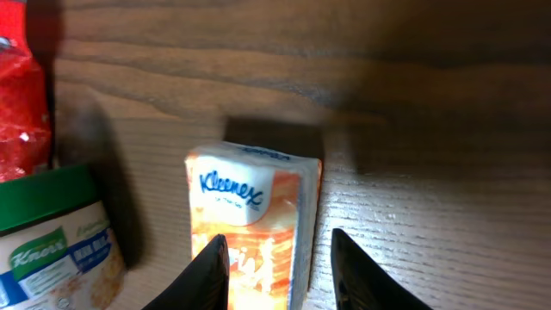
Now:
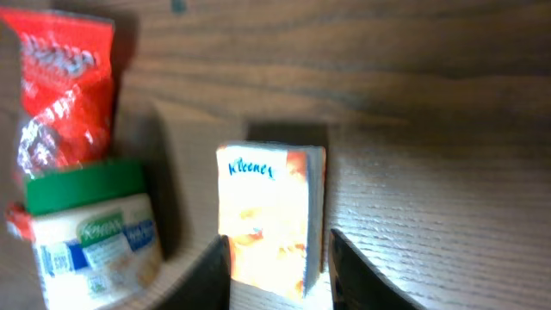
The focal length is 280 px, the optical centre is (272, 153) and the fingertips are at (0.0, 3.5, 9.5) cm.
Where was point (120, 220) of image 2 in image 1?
[64, 241]
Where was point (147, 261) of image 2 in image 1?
[104, 279]
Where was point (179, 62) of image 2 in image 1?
[115, 46]
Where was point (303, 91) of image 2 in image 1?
[263, 83]
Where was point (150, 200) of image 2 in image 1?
[103, 207]
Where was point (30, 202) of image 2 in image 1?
out of view
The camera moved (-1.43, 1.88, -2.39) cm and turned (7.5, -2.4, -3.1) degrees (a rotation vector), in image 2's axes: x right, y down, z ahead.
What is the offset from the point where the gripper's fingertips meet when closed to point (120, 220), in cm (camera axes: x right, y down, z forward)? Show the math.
In image 1: (64, 241)
Lens distortion: small
Without the rotation = (64, 241) rotated by (-7.5, 2.4, 3.1) degrees = (67, 268)
Parallax in x = 67 - 120 = -53 px
Pixels from centre = 67 - 272 = -205 px
Depth = (focal length * move right - pixels from centre * move ahead) / parallax = (280 * (-1.43) - (-205) * (-2.39)) / (-53) = (-400.4 - 489.95) / (-53) = -890.35 / (-53) = 16.8 cm
Right of the camera = (x - centre x) * depth / focal length = (120 - 272) * 16.8 / 280 = -9.1 cm
Down from the camera = (y - centre y) * depth / focal length = (220 - 153) * 16.8 / 280 = 4.0 cm
Offset = (right, down, depth) - fingertips = (-9.1, 4.0, 16.8) - (0.0, 3.5, 9.5) = (-9.1, 0.5, 7.3) cm
Would the fingertips close on that exact spot? no
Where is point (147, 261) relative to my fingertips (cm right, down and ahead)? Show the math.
In image 1: (104, 279)
Lens distortion: small
Without the rotation = (104, 279) rotated by (-7.5, 2.4, 3.1) degrees = (101, 312)
Parallax in y = 312 - 261 = 51 px
Pixels from centre = 312 - 153 = 159 px
Depth = (focal length * move down - pixels from centre * move ahead) / parallax = (280 * 1.88 - 159 * (-2.39)) / 51 = (526.4 - (-380.01)) / 51 = 906.41 / 51 = 17.8 cm
Right of the camera = (x - centre x) * depth / focal length = (147 - 272) * 17.8 / 280 = -7.9 cm
Down from the camera = (y - centre y) * depth / focal length = (261 - 153) * 17.8 / 280 = 6.9 cm
Offset = (right, down, depth) - fingertips = (-7.9, 6.9, 17.8) - (0.0, 3.5, 9.5) = (-7.9, 3.4, 8.3) cm
Would the fingertips close on that exact spot? no
